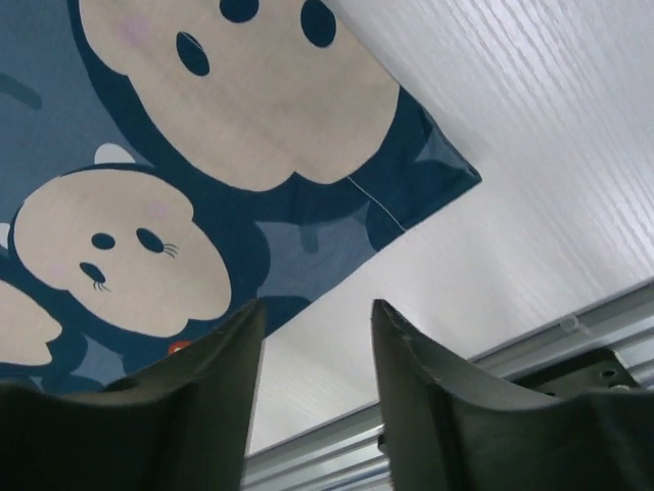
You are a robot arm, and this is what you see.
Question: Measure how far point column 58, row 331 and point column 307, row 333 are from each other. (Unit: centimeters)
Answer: 19.3 cm.

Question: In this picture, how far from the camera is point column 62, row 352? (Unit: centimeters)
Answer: 32.0 cm.

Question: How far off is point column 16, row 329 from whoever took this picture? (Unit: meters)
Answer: 0.307 m.

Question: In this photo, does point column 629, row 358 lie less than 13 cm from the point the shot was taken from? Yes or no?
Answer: No.

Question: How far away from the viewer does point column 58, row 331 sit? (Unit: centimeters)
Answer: 30.4 cm.

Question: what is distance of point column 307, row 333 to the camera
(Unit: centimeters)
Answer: 28.0 cm.

